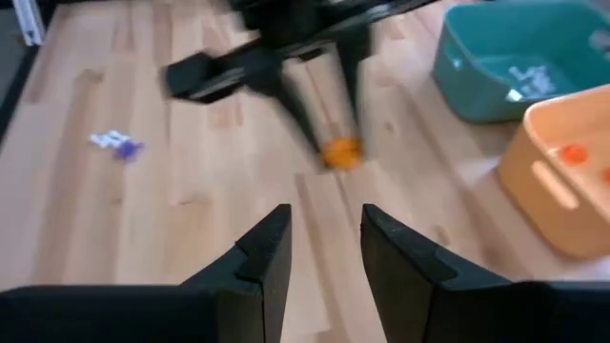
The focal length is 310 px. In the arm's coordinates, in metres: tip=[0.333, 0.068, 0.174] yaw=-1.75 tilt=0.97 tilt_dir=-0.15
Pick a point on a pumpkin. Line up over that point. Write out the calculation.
Pumpkin: at (340, 151)
Where the gripper would land: (324, 318)
Error right in the picture ≈ 0.012 m
Error up in the picture ≈ 0.075 m
Picture right, in the arm's axes = (cos(yaw), sin(yaw)) = (cos(-1.75), sin(-1.75)) = (-0.178, -0.984)
Picture up, in the arm's axes = (-sin(yaw), cos(yaw)) = (0.984, -0.178)
Move = error right × picture right + error up × picture up = 0.012 × (-0.178, -0.984) + 0.075 × (0.984, -0.178) = (0.072, -0.025) m
Target = tip + move = (0.333, 0.068) + (0.072, -0.025) = (0.405, 0.043) m
Distance to move = √(0.072² + (-0.025)²) = 0.076 m
Lined up to begin with (within 0.02 m)? 0.076 ≥ 0.02, so no
